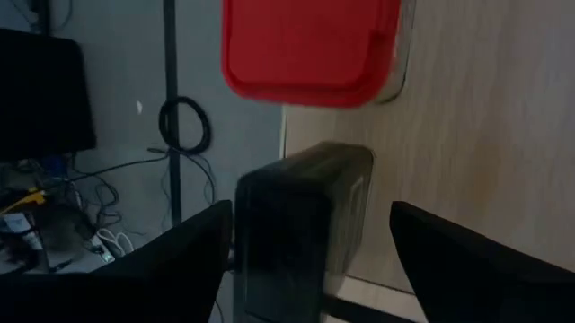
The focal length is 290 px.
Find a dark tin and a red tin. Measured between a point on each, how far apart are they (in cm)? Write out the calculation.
Dark tin: at (301, 228), depth ≈ 8.0 cm
Red tin: at (309, 45), depth ≈ 6.6 cm
Offset in the image plane ≈ 4.5 cm
Depth offset = 8.0 − 6.6 = 1.4 cm
Total distance = √(offset in the image plane² + depth offset²) = √(4.5² + 1.4²) = 4.7 cm
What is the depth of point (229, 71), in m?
0.075
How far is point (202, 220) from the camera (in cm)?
8.5
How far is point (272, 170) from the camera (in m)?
0.090
